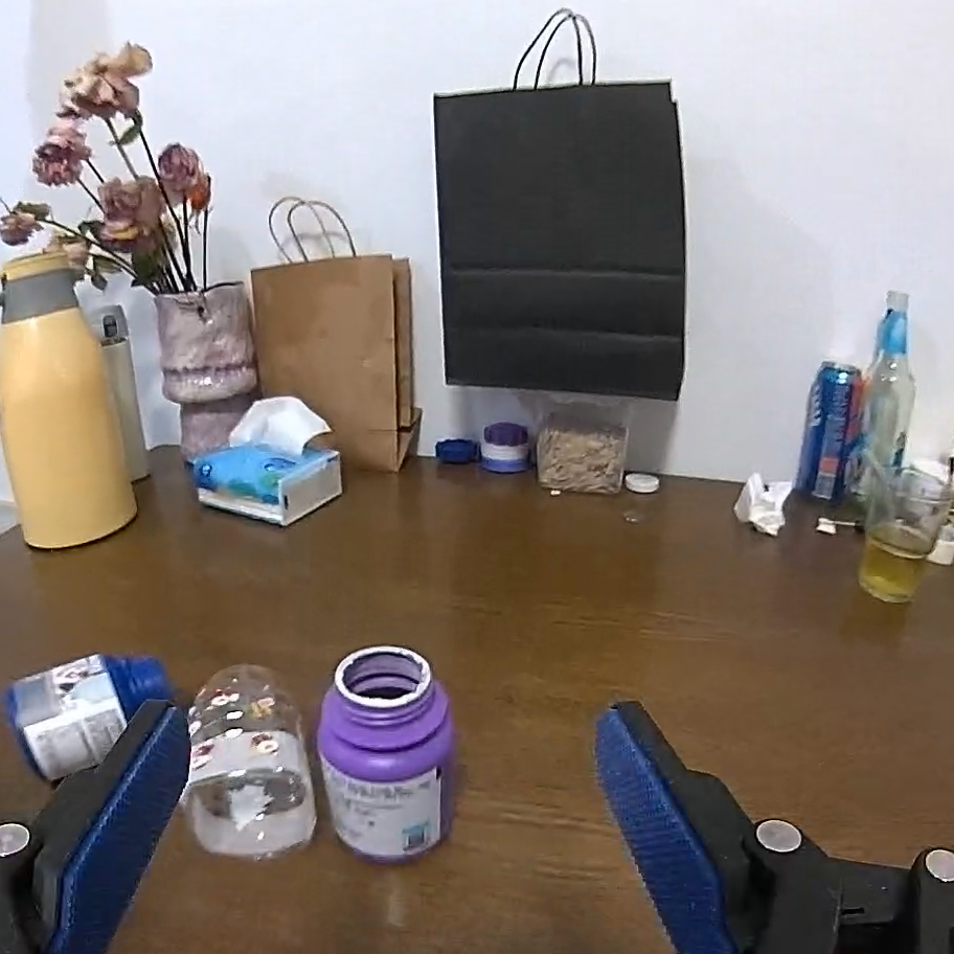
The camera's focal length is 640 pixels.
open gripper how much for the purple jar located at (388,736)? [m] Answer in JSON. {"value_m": 0.058}
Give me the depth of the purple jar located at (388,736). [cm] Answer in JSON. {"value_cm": 25.8}
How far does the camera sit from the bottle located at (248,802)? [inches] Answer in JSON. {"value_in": 10.8}
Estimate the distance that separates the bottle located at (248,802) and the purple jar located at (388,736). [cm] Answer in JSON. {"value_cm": 7.8}
